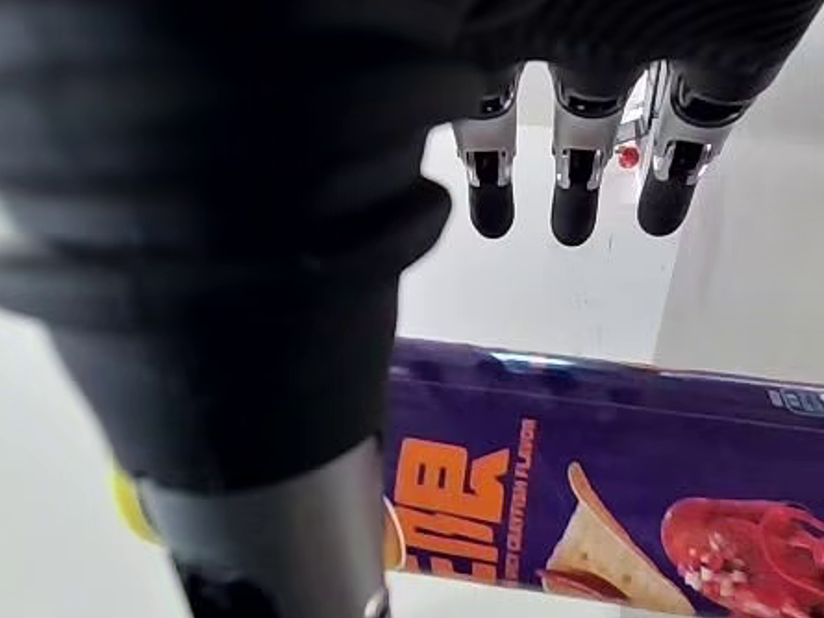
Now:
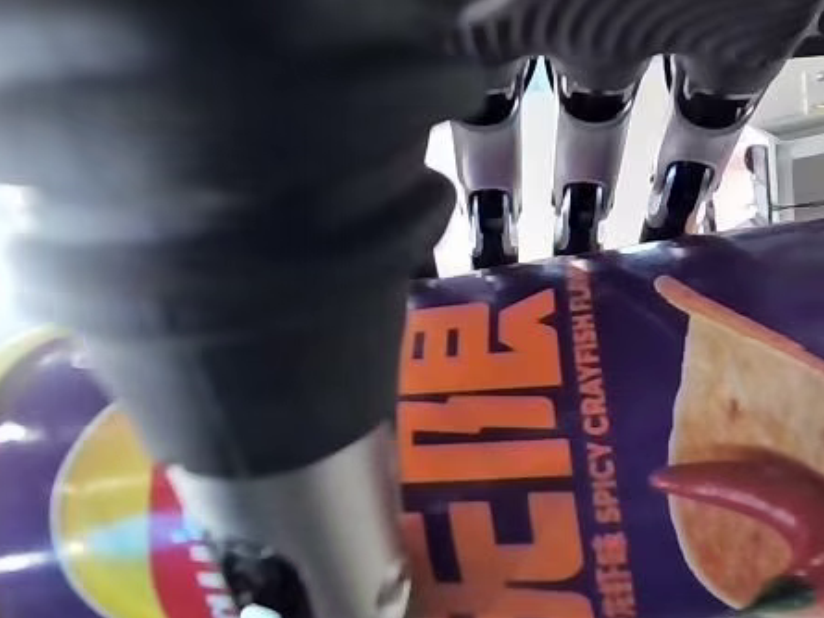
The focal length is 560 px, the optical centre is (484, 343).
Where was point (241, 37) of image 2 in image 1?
on the gripper
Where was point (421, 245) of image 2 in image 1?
on the gripper
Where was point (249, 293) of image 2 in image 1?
on the gripper
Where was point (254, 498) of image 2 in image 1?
on the gripper
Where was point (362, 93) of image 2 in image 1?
on the gripper
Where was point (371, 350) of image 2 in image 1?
on the gripper
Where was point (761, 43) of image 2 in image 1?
on the gripper
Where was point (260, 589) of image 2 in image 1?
on the gripper
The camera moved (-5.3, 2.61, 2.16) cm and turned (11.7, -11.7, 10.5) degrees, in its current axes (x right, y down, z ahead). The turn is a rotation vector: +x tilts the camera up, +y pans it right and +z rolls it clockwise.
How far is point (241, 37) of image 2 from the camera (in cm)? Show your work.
In image 1: it moves with the camera, so can't triangulate
Estimated depth ~ 4.2 cm
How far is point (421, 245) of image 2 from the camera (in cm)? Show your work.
In image 1: it moves with the camera, so can't triangulate
Estimated depth ~ 6.1 cm
